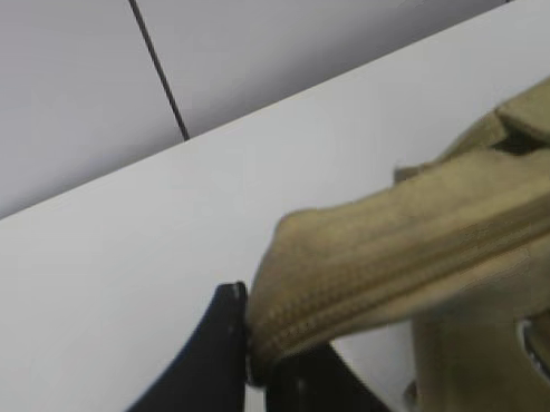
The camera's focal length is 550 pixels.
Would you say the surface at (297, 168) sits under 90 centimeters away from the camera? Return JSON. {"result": true}
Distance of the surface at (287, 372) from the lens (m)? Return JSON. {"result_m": 0.085}
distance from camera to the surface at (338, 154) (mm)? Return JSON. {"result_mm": 450}
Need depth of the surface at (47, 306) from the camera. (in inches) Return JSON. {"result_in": 15.9}
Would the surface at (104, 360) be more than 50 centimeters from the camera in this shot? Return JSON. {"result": false}
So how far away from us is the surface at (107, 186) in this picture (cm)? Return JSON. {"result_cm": 47.9}
